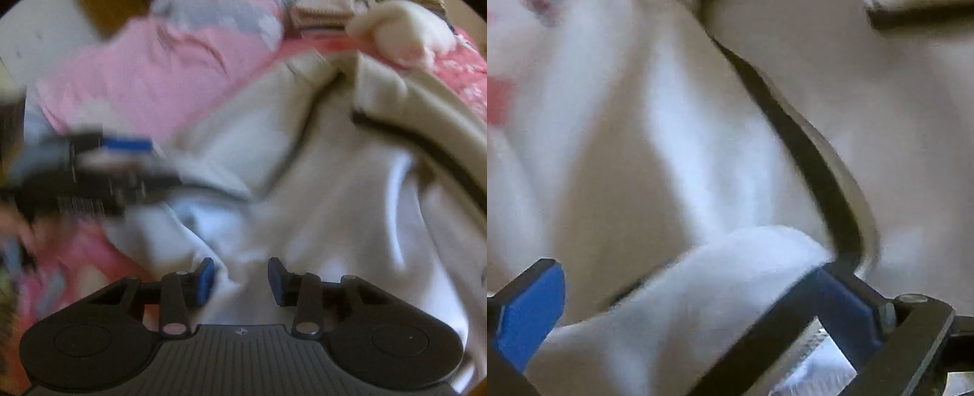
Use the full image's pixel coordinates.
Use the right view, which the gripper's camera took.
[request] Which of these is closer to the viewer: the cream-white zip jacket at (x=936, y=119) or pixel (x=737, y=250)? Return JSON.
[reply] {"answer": "pixel (x=737, y=250)"}
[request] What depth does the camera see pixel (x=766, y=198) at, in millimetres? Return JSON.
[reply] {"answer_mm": 255}
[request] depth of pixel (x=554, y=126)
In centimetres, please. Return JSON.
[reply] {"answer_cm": 26.8}
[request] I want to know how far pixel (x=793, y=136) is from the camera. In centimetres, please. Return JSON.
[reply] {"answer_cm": 27.8}
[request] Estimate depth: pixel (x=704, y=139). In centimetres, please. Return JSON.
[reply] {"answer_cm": 27.5}
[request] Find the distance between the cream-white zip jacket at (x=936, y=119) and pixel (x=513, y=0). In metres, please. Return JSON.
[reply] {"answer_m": 0.357}
